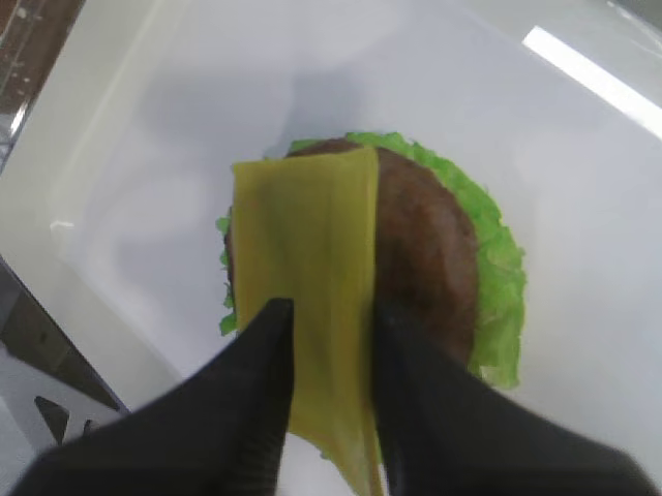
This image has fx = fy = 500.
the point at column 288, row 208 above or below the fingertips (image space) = above
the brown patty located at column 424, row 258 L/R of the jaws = right
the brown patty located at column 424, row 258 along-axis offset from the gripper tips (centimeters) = 3.3
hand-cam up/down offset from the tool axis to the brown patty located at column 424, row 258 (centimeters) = 0.5 up
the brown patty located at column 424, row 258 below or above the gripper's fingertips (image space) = above
